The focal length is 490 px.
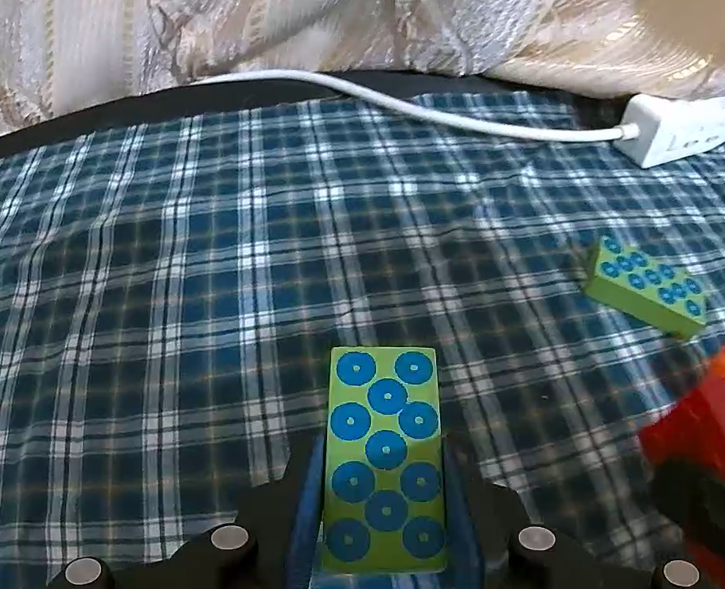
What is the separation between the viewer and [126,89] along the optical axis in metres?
0.304

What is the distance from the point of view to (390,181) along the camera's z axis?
25.2 cm

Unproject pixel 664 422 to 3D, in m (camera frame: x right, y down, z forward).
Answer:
(0.089, 0.037, 0.121)

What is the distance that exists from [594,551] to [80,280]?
0.238m

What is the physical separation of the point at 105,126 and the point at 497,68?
0.276 meters

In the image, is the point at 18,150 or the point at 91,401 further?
the point at 18,150

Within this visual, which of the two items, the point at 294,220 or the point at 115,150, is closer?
the point at 294,220

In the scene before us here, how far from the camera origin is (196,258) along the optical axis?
0.213m

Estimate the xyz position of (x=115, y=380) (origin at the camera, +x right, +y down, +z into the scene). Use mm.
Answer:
(-96, 32, 171)

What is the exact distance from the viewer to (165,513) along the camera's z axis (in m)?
0.140

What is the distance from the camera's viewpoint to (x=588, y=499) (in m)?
0.147

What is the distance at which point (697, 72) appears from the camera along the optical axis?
0.251 m

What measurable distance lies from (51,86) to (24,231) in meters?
0.139

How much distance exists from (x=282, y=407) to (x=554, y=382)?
0.341 ft

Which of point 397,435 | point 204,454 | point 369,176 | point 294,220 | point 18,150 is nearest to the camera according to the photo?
point 397,435

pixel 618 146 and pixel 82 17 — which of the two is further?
pixel 618 146

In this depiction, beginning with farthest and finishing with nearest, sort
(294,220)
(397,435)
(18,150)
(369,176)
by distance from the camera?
(18,150)
(369,176)
(294,220)
(397,435)

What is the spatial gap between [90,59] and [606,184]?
35.2 centimetres

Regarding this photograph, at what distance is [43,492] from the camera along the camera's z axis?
0.137m

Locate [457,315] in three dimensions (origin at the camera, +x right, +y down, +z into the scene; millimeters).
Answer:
(39, 9, 199)

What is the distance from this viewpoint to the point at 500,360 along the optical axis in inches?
7.30

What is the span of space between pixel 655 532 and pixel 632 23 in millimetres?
346

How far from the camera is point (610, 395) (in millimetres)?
176
